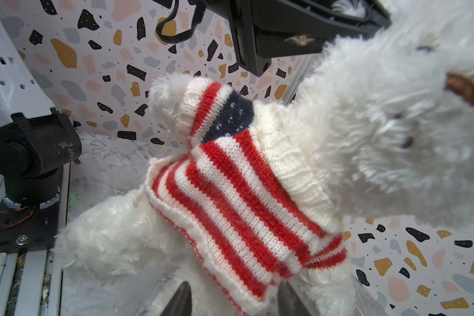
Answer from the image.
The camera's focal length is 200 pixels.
### The teddy bear: how do the jaws need to move on all three axes to get there? No need to be exact. Don't use digits.
seven centimetres to the right, six centimetres up and two centimetres forward

### Compute the x-y correction (end-effector frame, no approach) needed to point the gripper at the red-and-white striped sweater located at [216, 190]. No need to be exact. Don't use digits.
one centimetre to the left and two centimetres up

### How far off is the red-and-white striped sweater from whoever took this picture? No need to be exact. Don't use digits.
thirteen centimetres

